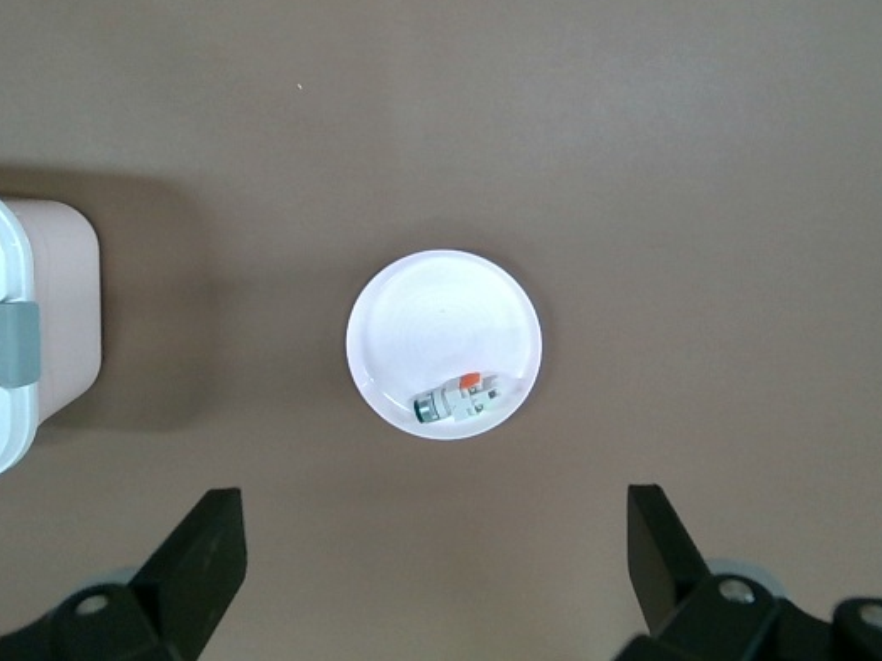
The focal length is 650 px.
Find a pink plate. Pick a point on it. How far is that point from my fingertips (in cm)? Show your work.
Where the fingertips would meet: at (436, 497), depth ~ 16.4 cm
Pink plate: at (441, 293), depth ~ 61.3 cm
Ahead = object depth - fingertip depth = 61.3 - 16.4 = 44.9 cm
Right of the fingertips ~ -2.4 cm
Down from the fingertips ~ -2.8 cm
Straight-line distance = sqrt(ahead**2 + right**2 + down**2) = sqrt(44.9**2 + (-2.4)**2 + (-2.8)**2) = 45.1 cm
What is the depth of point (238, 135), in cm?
60.8
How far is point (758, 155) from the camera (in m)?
0.60
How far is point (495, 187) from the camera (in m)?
0.61
